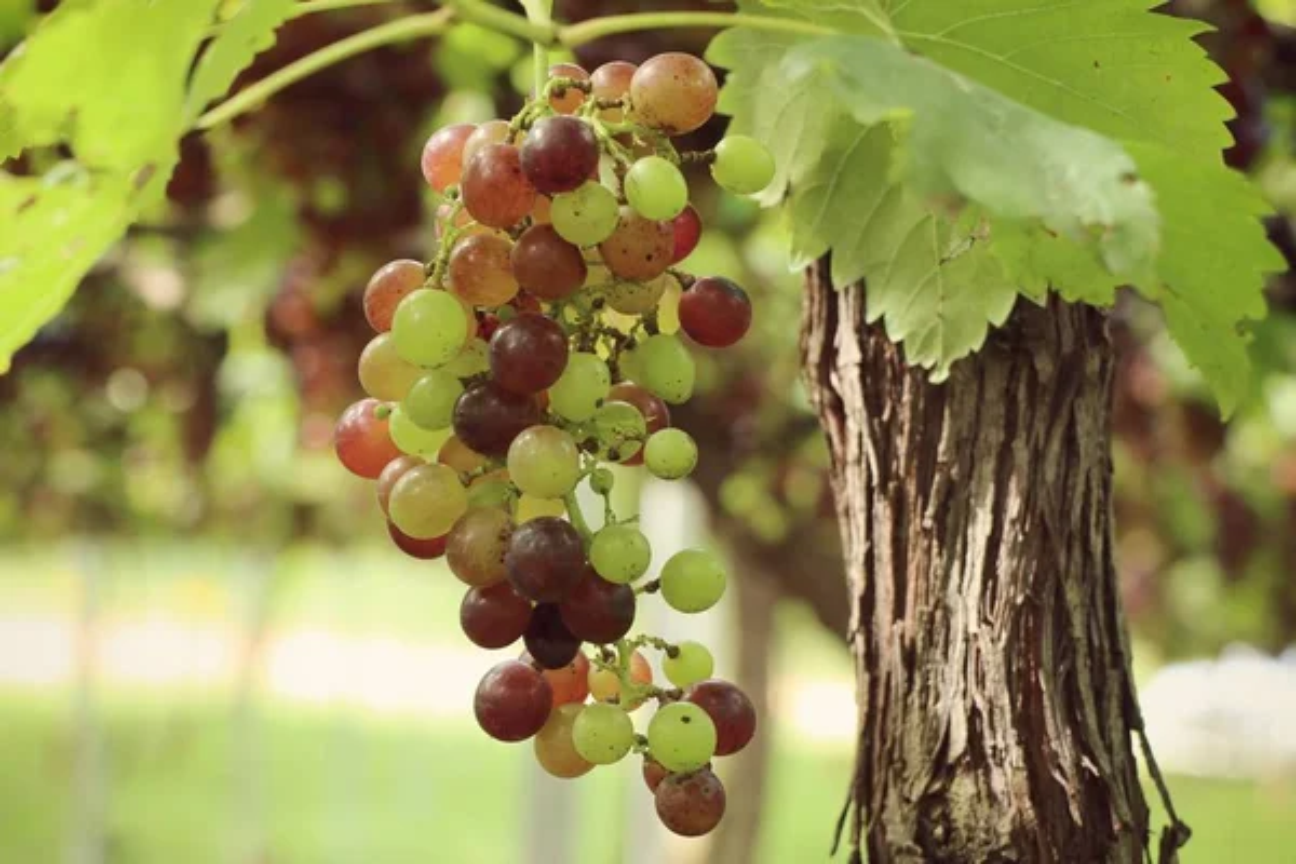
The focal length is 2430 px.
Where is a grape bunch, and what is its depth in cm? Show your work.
Location: (562, 411)
Edges: (549, 74), (582, 774)
Span in the image = √((582 − 549)² + (774 − 74)²) = 701 px
Real span ≈ 15.9 cm
Distance = focal length × real span / span in the image = 2430 × 15.9 / 701 = 55.1 cm
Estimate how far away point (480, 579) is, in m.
0.56
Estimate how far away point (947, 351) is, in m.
0.61
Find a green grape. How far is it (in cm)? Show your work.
Location: (430, 327)
Edges: (407, 361), (452, 294)
Span in the image = √((452 − 407)² + (361 − 294)²) = 81 px
Real span ≈ 1.8 cm
Distance = focal length × real span / span in the image = 2430 × 1.8 / 81 = 54.0 cm
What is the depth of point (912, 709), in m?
0.63
